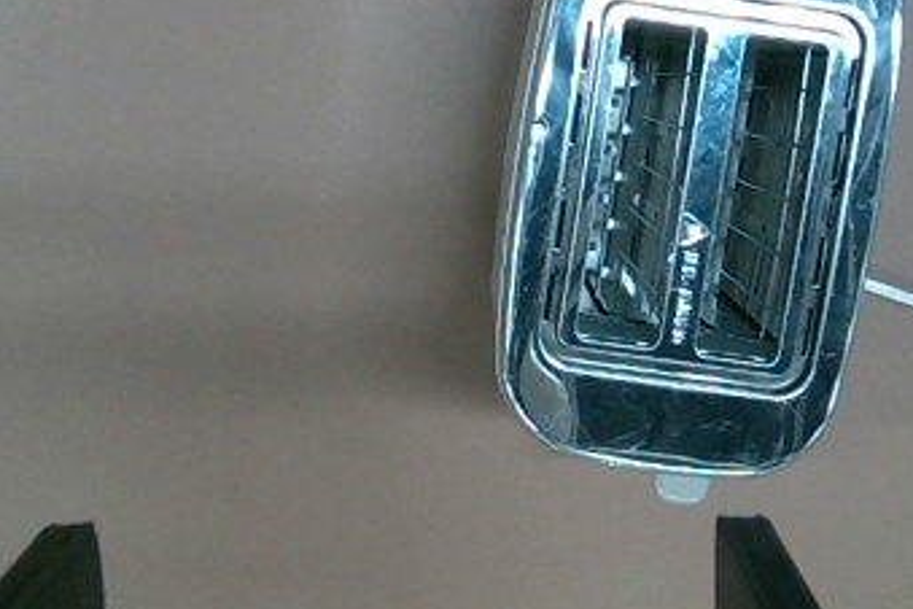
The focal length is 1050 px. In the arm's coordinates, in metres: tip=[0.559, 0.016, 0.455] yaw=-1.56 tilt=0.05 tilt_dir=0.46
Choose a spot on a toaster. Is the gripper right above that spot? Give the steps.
Toaster: pixel (704, 216)
Going straight down, the gripper lands at: (470, 204)
Gap right in the picture ~ 0.103 m
Gap up in the picture ~ 0.014 m
Picture right, in the arm's axes = (cos(yaw), sin(yaw)) = (cos(-1.56), sin(-1.56)) = (0.011, -1.000)
Picture up, in the arm's axes = (-sin(yaw), cos(yaw)) = (1.000, 0.011)
Move = gap right * picture right + gap up * picture up = 0.103 * (0.011, -1.000) + 0.014 * (1.000, 0.011) = (0.015, -0.103) m
New position = tip + move = (0.559, 0.016) + (0.015, -0.103) = (0.574, -0.087) m
Length of the move = sqrt(0.015**2 + (-0.103)**2) = 0.104 m
Lined up (within 0.02 m)? 0.104 >= 0.02, so no
